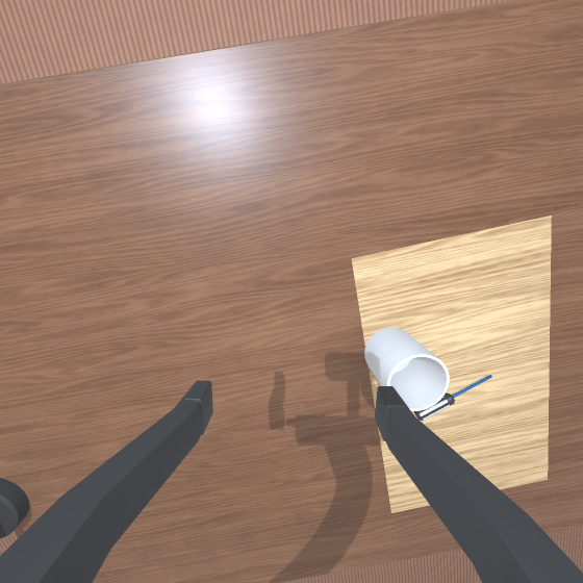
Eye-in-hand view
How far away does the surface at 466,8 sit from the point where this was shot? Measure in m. Roughly 0.29 m.
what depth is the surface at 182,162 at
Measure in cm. It's about 31 cm away.
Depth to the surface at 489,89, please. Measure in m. Looks like 0.31 m.
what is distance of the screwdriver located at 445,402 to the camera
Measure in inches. Estimated at 15 in.
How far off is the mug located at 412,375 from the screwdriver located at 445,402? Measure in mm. Best guess: 74 mm.
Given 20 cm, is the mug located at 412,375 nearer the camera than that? no
